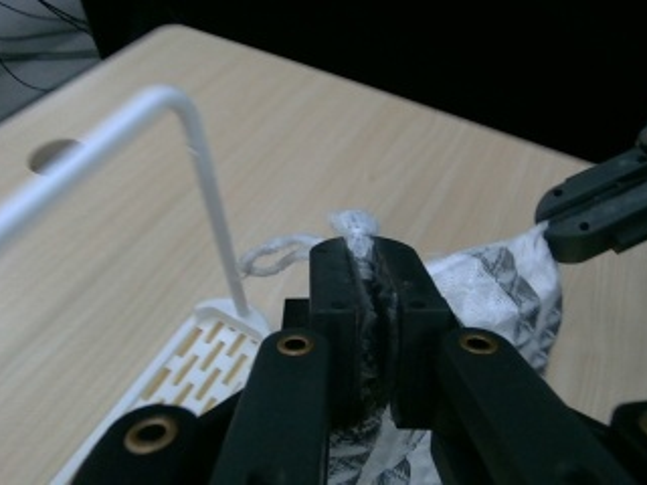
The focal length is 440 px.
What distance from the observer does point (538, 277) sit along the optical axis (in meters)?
0.129

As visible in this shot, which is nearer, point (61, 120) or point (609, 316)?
point (609, 316)

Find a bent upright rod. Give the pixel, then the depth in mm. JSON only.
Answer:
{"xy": [199, 160], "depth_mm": 176}

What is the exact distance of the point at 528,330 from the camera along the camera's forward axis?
0.376ft

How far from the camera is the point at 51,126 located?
16.74 inches

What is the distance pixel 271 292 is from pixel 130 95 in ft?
0.941

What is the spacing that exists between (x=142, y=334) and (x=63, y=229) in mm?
123

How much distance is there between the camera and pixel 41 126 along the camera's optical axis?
1.394ft

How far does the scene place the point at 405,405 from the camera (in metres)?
0.077

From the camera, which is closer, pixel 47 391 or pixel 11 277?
pixel 47 391

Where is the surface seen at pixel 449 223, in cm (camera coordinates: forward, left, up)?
(36.5, -10.5, 1.6)

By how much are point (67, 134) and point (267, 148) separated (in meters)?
0.194

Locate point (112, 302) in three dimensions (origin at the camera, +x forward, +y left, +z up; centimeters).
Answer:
(30.9, 14.9, -4.2)

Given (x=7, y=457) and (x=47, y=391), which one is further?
(x=47, y=391)

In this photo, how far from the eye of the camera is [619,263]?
34.6 centimetres

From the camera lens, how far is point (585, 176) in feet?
0.479

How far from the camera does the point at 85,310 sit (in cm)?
30.4

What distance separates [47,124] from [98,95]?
5.9cm
